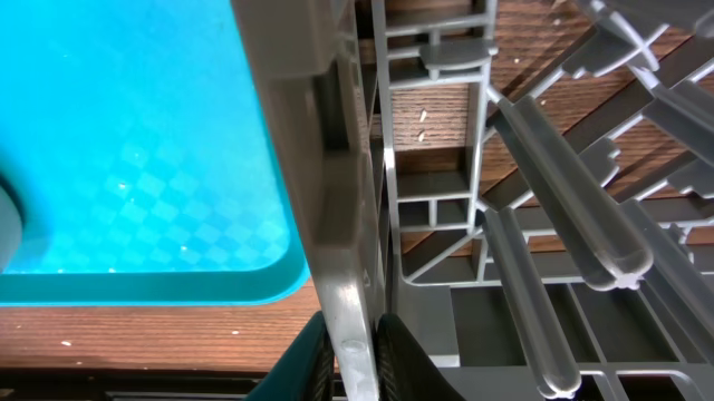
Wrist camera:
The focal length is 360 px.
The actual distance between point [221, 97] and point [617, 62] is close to 0.149 m.
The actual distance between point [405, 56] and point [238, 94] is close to 0.072 m.
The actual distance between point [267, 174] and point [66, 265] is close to 0.159 m.
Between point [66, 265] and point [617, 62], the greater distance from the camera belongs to point [66, 265].
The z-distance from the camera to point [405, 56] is 0.120 m.
